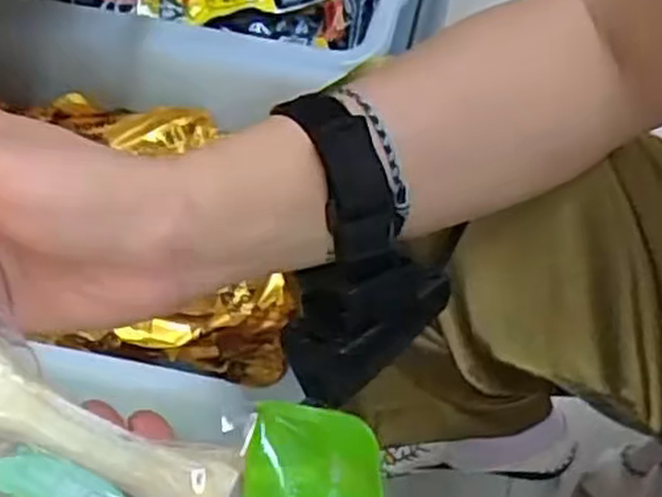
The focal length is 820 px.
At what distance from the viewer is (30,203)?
0.248m

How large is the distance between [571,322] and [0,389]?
11.74 inches

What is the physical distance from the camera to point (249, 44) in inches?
25.85

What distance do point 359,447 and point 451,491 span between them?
1.726 feet

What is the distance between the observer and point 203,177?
0.906 ft

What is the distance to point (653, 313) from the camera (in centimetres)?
42.3

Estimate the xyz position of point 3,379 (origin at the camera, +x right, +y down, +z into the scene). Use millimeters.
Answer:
(-85, 34, 215)

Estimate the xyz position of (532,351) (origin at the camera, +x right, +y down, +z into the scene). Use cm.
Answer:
(11.0, 5.6, 44.3)

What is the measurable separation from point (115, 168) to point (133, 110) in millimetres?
447

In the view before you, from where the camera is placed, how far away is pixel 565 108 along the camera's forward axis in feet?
1.154

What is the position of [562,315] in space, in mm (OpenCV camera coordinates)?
(120, 35, 422)

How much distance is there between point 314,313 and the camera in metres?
0.310

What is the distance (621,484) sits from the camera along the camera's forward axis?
0.710 meters

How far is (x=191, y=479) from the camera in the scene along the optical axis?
9.11 inches

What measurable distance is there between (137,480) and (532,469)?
55.5 centimetres

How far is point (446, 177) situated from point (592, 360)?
165 mm

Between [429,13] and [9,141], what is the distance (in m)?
0.622

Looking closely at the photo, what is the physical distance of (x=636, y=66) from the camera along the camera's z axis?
0.348 metres
